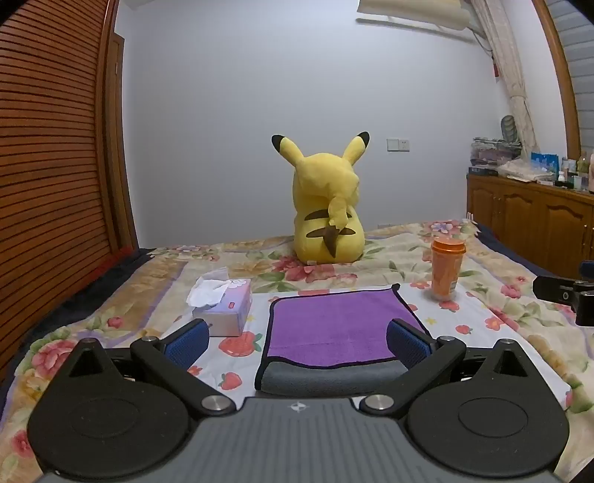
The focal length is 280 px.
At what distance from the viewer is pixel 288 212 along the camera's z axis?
6.055 ft

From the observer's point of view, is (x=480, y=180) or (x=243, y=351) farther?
(x=480, y=180)

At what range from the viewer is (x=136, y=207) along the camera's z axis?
1779 mm

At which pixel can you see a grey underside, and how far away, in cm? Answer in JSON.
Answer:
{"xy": [327, 375], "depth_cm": 35.2}

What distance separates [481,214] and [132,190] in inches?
100.49

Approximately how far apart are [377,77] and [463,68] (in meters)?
0.779

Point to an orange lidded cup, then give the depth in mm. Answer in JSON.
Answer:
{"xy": [447, 271], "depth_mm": 533}

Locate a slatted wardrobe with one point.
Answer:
(56, 149)

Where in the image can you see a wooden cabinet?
[538,219]

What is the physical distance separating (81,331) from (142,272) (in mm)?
371

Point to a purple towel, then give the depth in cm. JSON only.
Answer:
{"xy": [334, 327], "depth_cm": 50.0}

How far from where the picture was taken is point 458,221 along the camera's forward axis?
1113 mm

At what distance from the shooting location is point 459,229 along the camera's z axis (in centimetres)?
106.2

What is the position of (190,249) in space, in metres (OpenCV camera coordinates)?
(-0.444, -0.031, 1.057)

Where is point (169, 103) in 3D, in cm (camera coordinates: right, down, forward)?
(-91.6, -107.5, 155.4)

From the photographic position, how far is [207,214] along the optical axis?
1825 millimetres

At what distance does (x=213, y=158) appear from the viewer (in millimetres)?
1706

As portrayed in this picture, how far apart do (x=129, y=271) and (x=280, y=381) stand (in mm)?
702

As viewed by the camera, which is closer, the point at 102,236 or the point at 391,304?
the point at 391,304

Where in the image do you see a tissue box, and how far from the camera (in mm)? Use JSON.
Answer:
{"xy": [223, 308], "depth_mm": 485}

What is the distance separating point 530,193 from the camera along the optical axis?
1.113 metres

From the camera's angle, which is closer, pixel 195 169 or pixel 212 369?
pixel 212 369

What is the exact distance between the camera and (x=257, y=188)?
5.867ft
